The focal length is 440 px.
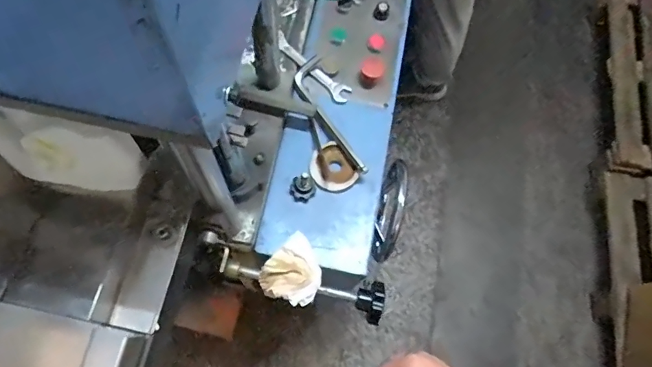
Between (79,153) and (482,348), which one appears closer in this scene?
(79,153)

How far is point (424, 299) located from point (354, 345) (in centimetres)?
26.1

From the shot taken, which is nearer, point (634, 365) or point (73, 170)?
point (73, 170)

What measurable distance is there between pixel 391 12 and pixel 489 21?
1.584ft

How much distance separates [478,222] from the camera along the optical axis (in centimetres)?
141.3

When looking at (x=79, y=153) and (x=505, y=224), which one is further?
(x=505, y=224)

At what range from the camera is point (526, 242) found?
4.608 ft

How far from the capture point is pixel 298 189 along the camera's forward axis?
628mm

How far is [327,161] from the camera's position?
0.658m

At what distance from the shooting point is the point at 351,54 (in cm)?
72.3

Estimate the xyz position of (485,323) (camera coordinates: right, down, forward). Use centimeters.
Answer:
(51.4, 45.1, 143.1)

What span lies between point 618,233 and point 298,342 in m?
0.987

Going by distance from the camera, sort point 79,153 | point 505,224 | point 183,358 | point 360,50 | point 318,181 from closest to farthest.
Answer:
point 79,153 → point 318,181 → point 360,50 → point 183,358 → point 505,224

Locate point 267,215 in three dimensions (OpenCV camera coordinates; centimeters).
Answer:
(-8.5, 4.7, 62.8)

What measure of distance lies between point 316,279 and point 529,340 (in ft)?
3.648

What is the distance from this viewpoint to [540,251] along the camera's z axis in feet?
4.586

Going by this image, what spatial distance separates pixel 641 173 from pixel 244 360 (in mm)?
1415

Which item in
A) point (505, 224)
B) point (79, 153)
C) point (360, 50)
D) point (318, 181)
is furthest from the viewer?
point (505, 224)

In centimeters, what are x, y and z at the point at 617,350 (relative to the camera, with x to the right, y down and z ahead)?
(88.5, 50.9, 137.1)

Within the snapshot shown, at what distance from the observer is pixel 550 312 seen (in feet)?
4.644

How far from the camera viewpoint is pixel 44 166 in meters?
0.432

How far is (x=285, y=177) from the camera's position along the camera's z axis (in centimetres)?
65.8

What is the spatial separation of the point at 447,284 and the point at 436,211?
237 millimetres
